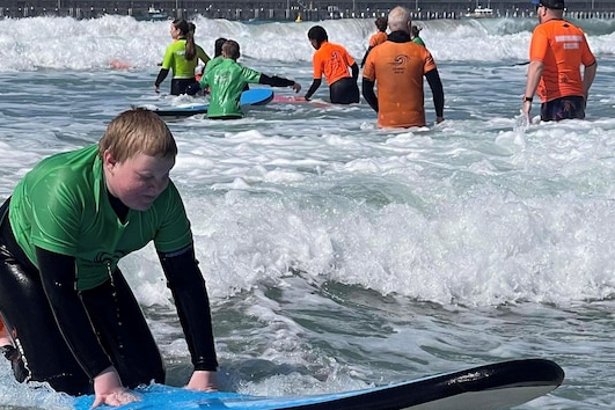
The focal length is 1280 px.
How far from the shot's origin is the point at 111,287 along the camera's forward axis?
509 cm

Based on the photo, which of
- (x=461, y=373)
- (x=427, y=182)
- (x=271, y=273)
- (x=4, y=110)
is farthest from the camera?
(x=4, y=110)

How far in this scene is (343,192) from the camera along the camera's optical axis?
10.2 meters

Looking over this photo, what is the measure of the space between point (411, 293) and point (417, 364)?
1.84 metres

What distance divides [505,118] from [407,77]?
4.41 metres

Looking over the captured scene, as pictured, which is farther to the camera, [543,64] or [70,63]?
[70,63]

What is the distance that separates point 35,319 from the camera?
16.1ft

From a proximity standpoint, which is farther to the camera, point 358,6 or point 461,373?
point 358,6

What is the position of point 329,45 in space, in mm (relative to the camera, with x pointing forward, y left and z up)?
(19267, -329, 2391)

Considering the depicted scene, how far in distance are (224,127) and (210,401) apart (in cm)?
1115

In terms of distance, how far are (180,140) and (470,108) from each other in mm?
7727

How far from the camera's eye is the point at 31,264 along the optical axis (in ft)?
15.8

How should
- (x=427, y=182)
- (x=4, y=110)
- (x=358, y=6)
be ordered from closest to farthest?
(x=427, y=182) → (x=4, y=110) → (x=358, y=6)

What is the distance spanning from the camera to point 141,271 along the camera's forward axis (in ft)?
26.7

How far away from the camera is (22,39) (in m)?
36.8

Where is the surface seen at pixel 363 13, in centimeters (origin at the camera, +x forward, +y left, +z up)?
(7585, -327, 1131)

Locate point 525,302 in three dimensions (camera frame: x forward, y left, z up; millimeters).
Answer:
(8563, -1447, -652)

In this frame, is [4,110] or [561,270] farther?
[4,110]

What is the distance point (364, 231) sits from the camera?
9.28 meters

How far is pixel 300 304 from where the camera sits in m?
7.99

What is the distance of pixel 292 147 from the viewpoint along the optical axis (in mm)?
13788

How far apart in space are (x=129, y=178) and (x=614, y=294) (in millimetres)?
5327

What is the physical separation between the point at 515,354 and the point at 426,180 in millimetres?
3845
